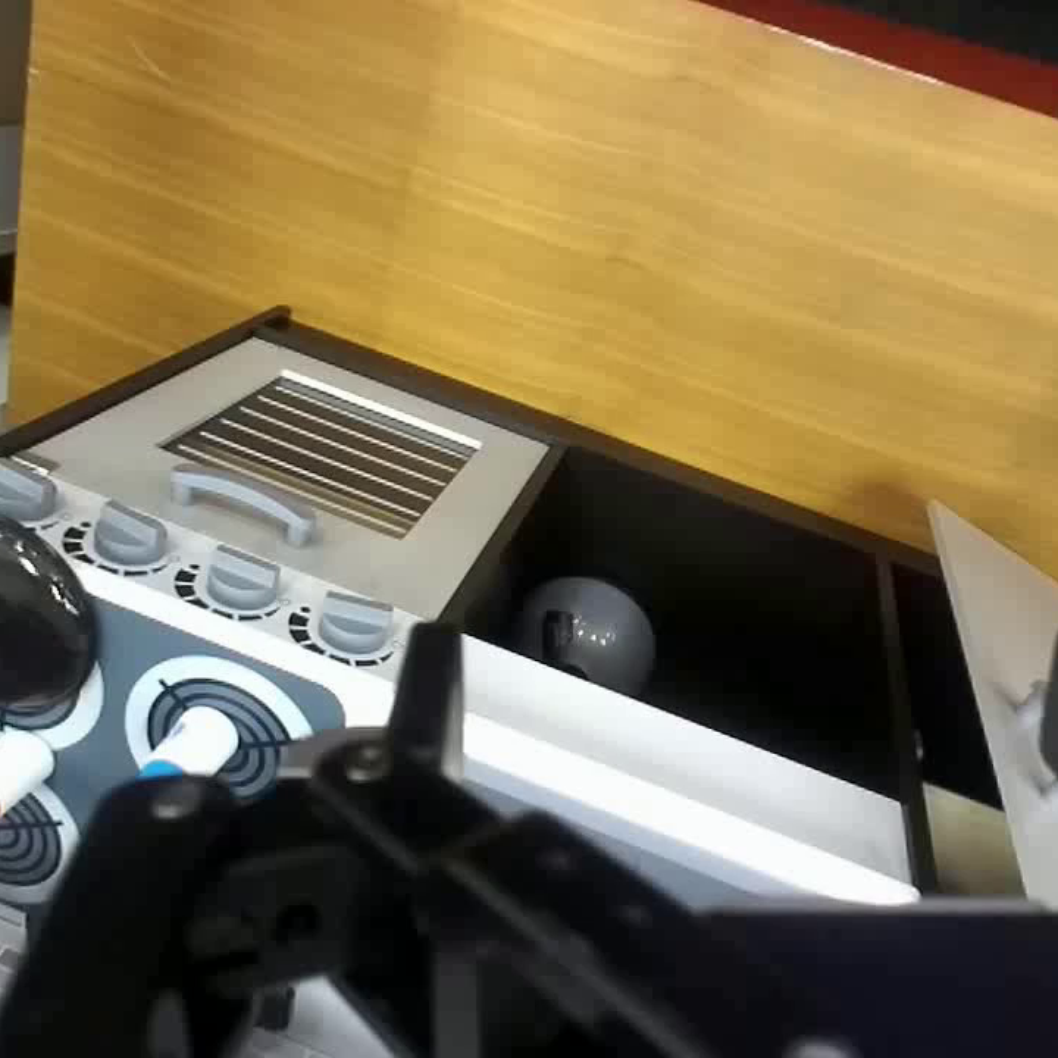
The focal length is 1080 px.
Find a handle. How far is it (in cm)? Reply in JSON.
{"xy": [196, 482], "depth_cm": 69.9}
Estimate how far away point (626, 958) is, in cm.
8.2
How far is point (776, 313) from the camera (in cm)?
94.3
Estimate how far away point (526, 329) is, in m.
1.00
